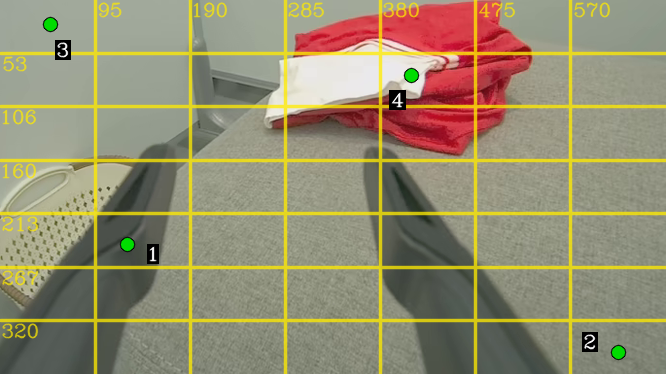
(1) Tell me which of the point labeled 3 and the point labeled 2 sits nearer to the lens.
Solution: The point labeled 2
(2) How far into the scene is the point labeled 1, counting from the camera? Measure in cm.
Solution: About 7.3 cm
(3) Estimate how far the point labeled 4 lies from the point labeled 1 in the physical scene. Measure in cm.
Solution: About 28.3 cm
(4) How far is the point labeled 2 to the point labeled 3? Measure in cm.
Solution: About 64.0 cm
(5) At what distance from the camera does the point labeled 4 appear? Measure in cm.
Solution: About 32.9 cm
